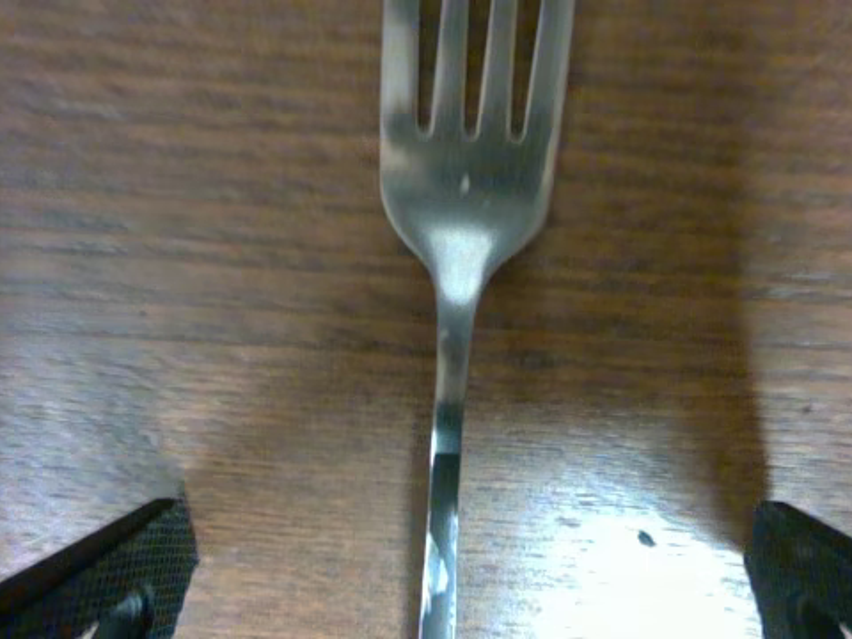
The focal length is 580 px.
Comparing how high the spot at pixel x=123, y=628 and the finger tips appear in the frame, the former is lower.
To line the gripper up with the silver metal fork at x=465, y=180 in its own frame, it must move 2 in up.
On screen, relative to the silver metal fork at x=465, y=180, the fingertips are lower.
